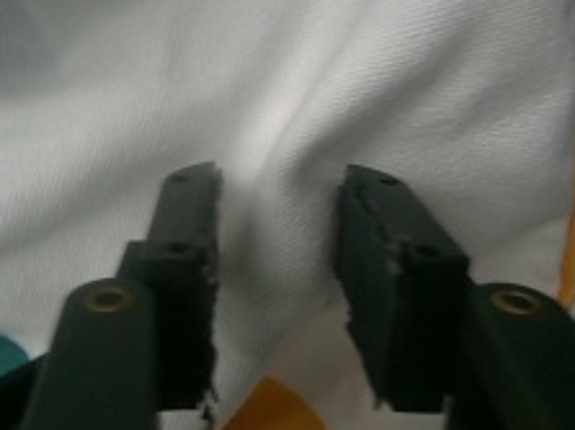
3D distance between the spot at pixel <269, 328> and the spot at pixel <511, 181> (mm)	60
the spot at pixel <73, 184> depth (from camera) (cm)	12
